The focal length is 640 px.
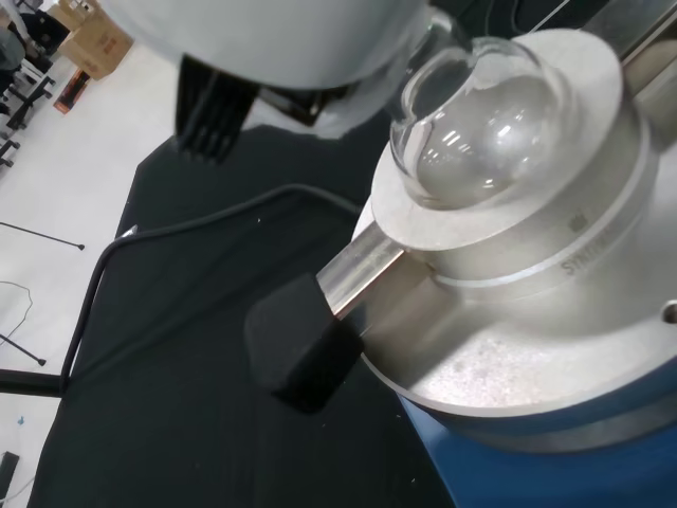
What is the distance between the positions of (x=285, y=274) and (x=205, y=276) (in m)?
0.093

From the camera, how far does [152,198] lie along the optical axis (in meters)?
0.659

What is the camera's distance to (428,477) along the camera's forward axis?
272mm

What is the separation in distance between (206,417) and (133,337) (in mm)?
148

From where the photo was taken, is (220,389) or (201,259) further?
(201,259)

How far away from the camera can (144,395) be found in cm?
44.9

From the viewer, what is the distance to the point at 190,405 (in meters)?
0.408

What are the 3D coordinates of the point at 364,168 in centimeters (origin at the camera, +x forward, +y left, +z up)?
(44.5, -1.6, 6.0)

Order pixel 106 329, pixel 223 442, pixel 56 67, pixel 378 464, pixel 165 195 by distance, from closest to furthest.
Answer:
pixel 378 464, pixel 223 442, pixel 106 329, pixel 165 195, pixel 56 67

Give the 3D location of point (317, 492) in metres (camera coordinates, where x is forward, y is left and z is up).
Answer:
(0.304, 0.011, -0.111)

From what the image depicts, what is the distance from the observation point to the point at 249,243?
48.3 cm

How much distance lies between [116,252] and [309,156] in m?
0.245

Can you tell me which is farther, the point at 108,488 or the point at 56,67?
the point at 56,67

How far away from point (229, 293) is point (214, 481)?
14.3cm

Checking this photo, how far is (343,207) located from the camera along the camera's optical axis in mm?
432

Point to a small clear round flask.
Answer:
(476,121)

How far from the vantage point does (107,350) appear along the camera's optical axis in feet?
1.712

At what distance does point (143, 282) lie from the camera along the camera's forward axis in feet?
1.826
